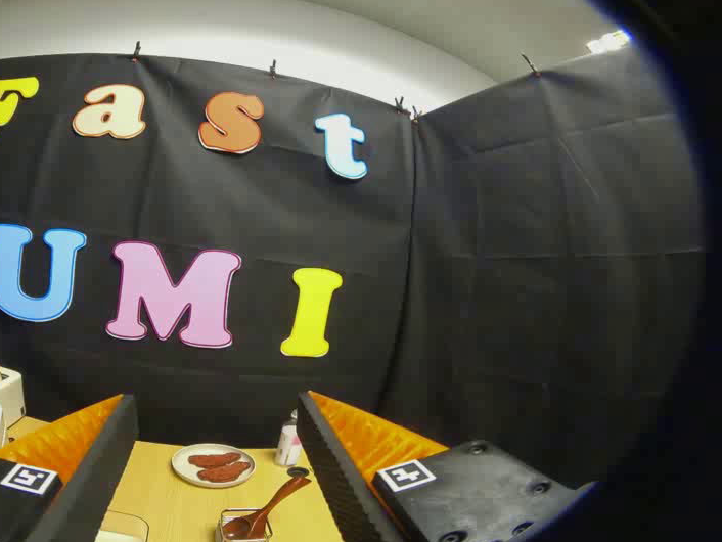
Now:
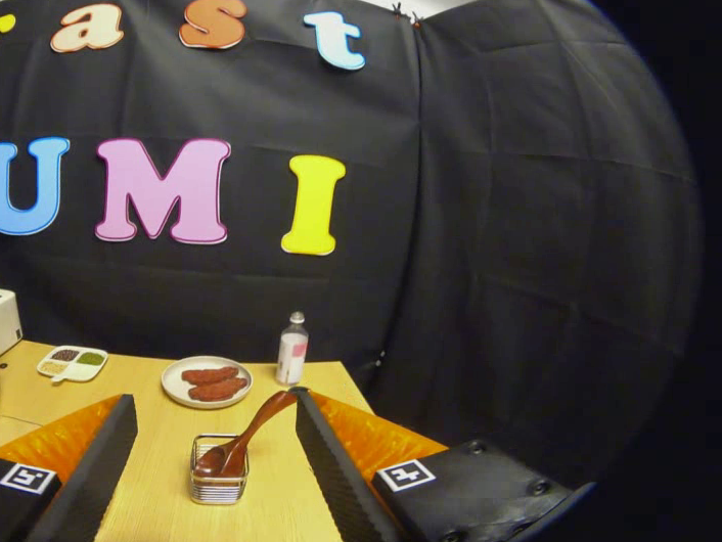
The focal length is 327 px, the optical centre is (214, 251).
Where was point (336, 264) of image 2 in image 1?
[329, 363]
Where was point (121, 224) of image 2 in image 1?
[132, 324]
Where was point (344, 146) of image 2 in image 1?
[341, 257]
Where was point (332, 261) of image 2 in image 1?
[326, 361]
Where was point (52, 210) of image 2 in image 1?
[64, 302]
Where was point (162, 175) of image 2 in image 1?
[175, 282]
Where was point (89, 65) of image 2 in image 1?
[109, 154]
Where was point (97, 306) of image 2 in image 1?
[102, 395]
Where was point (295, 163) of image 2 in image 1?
[297, 275]
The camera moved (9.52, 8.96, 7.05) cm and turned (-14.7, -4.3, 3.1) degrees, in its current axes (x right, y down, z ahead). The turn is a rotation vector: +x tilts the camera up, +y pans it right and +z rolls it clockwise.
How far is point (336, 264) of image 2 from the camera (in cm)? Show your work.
Match in image 1: (329, 363)
Lens distortion: too large to triangulate
Depth by eye ≈ 88.5 cm
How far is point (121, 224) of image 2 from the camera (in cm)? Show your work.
Match in image 1: (132, 324)
Lens distortion: too large to triangulate
Depth by eye ≈ 85.9 cm
